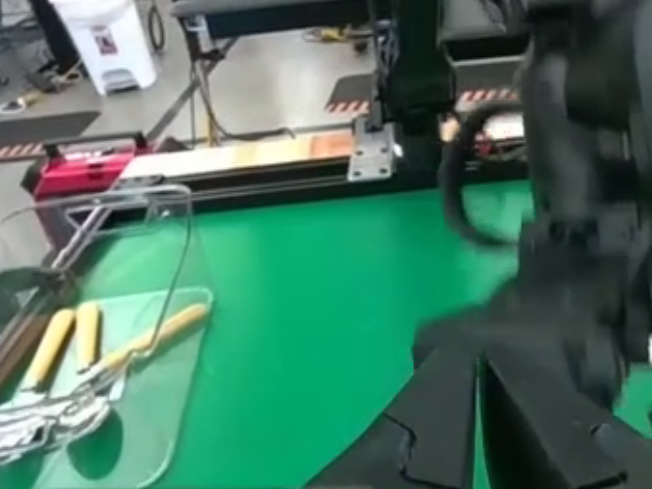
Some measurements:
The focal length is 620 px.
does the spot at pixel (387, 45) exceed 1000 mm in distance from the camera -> nope
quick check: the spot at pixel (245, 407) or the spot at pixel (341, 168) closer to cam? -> spot at pixel (245, 407)
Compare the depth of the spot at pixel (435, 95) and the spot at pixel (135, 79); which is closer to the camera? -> spot at pixel (435, 95)
